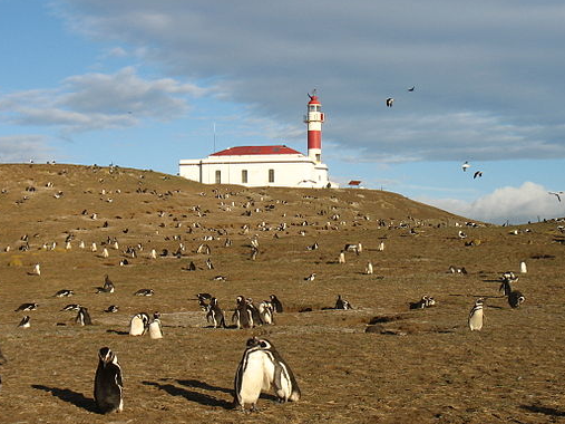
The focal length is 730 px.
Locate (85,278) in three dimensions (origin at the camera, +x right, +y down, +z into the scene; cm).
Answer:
(-1128, 380, 4225)

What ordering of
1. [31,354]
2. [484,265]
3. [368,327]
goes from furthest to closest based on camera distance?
[484,265] → [368,327] → [31,354]

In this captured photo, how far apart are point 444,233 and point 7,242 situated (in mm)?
34984

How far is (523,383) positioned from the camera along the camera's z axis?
45.1 feet

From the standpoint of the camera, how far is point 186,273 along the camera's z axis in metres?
43.2

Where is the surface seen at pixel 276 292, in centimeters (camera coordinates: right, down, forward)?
(-26, 374, 3387)

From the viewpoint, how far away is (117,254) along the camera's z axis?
53818 mm

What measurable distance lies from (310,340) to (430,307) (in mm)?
8912

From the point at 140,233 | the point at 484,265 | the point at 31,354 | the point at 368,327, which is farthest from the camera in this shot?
the point at 140,233

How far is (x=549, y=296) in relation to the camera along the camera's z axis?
99.0 feet

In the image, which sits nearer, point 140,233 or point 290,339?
point 290,339

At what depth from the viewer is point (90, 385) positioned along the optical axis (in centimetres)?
1444

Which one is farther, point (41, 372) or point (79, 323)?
point (79, 323)

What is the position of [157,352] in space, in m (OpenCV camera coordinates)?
(-3.21, 3.60, 18.91)

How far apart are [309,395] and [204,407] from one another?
6.43 ft

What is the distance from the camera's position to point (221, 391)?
14.0m

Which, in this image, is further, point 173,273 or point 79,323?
point 173,273

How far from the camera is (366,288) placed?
114 feet

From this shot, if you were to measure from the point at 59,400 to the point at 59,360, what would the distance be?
15.5 ft

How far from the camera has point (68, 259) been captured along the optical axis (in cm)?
5046

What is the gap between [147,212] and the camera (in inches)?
2981

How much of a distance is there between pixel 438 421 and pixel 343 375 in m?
4.17

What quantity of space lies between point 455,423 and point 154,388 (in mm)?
5920
